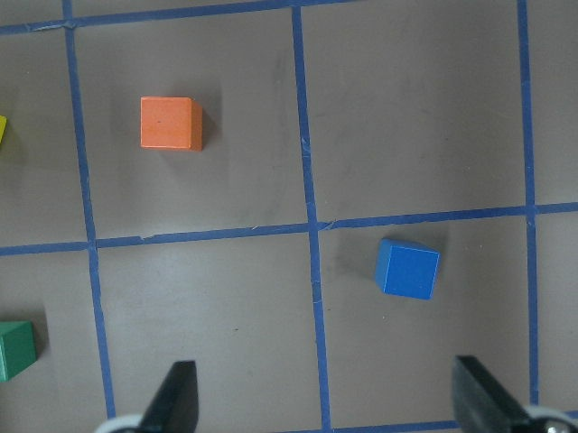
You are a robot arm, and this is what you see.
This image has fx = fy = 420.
### i need the depth for pixel (302, 375)
Give it in cm. Answer in a sentence.
The distance from the camera to pixel (302, 375) comes out to 47.4 centimetres.

### So is pixel (192, 266) further from the camera than 100 centimetres, would you say? Yes or no?
No

### how far between pixel (450, 161) and pixel (543, 373)
Give it in cm. Answer in a sentence.
As the crow flies, pixel (450, 161) to pixel (543, 373) is 26.1 centimetres.

### depth from camera for pixel (209, 409)
Give it in cm. Answer in a sentence.
Pixel (209, 409) sits 47.9 centimetres from the camera.

